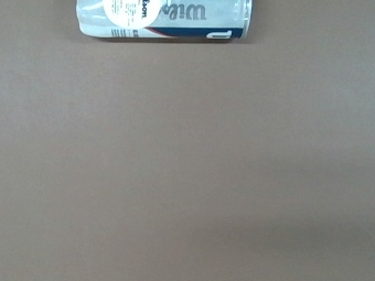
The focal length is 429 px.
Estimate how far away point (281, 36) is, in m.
0.57
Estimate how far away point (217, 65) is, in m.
0.58
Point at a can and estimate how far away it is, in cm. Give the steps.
Position in the image: (162, 7)
Opposite edges: (76, 6), (252, 7)
Size in pixels = √((252 - 76)² + (7 - 6)²) = 176 px
Real size ≈ 21.0 cm
Distance from the camera = focal length · real size / size in pixels = 429 · 21.0 / 176 = 51.2 cm
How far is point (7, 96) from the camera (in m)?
0.60
